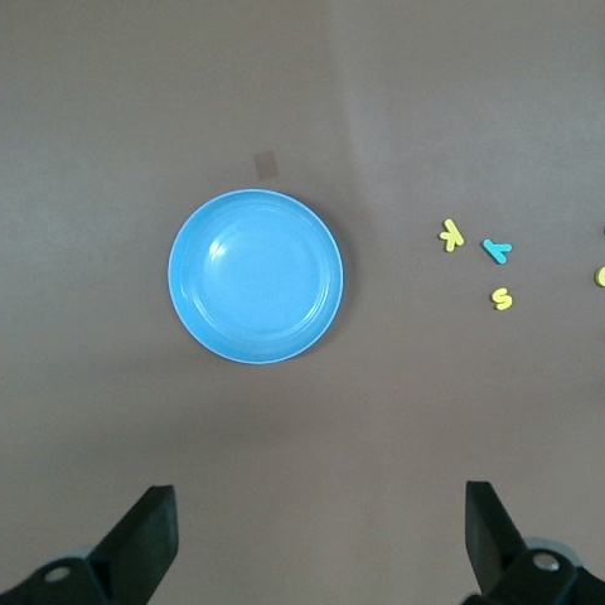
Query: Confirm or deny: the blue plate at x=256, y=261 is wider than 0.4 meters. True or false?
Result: false
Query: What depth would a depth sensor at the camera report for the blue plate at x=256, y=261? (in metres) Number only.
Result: 0.567
